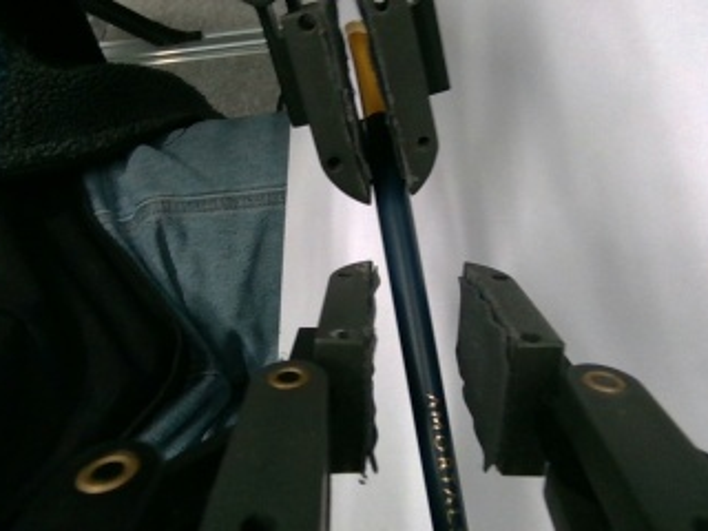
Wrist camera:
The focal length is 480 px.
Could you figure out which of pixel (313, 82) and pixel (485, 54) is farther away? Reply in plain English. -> The farther one is pixel (485, 54).
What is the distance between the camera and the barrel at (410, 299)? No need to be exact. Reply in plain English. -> The camera is 11 centimetres from the barrel at (410, 299).
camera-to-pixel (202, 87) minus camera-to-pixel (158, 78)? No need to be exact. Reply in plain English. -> Pixel (202, 87) is 75 centimetres farther back.
